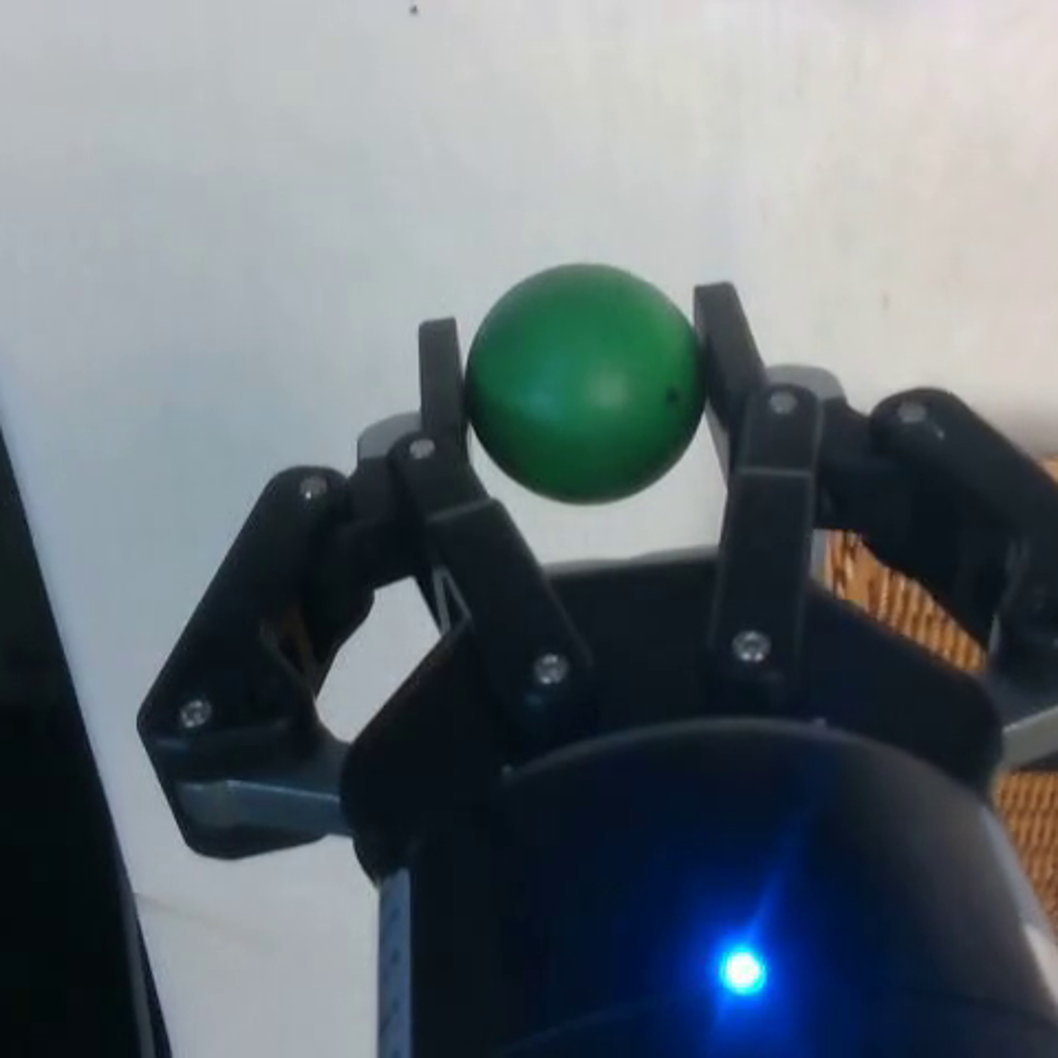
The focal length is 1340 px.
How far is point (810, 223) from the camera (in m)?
0.45
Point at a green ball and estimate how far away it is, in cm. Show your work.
Position in the image: (583, 362)
Endpoints: (584, 265), (584, 501)
Size in pixels = 501 − 265 = 236 px
Real size ≈ 3.6 cm
Distance from the camera = focal length × real size ÷ size in pixels = 1340 × 3.6 ÷ 236 = 20.4 cm
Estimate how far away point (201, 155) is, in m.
0.45
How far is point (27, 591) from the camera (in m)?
1.58
